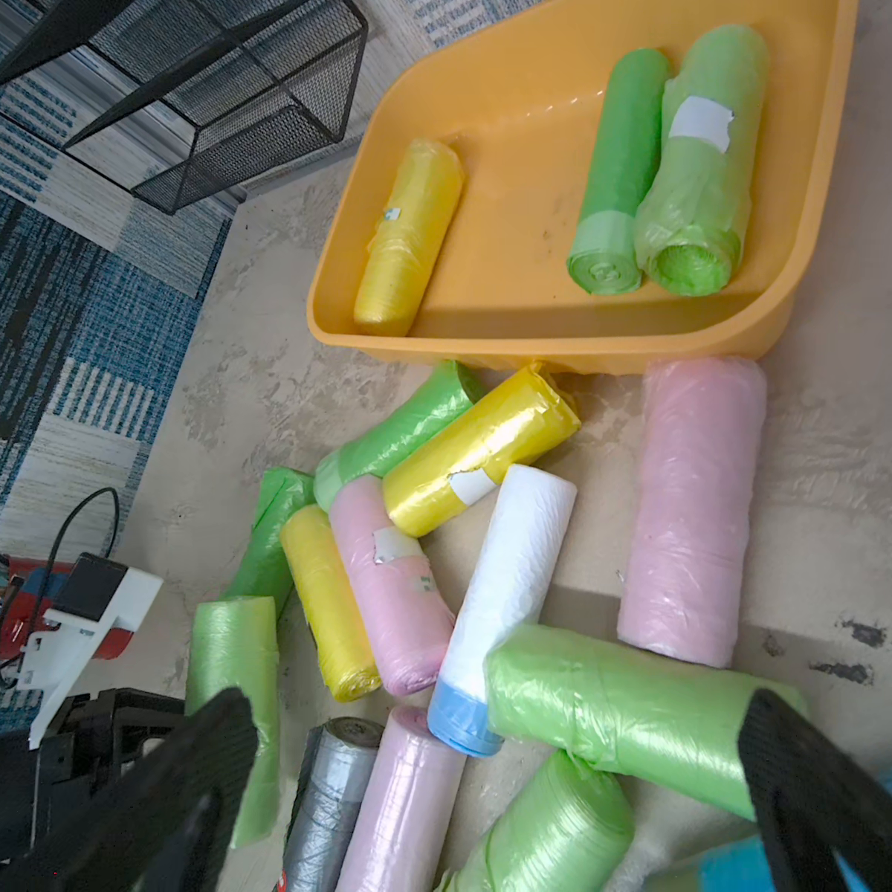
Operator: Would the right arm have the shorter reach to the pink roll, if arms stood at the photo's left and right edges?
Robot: yes
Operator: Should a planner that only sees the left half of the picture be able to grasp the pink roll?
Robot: no
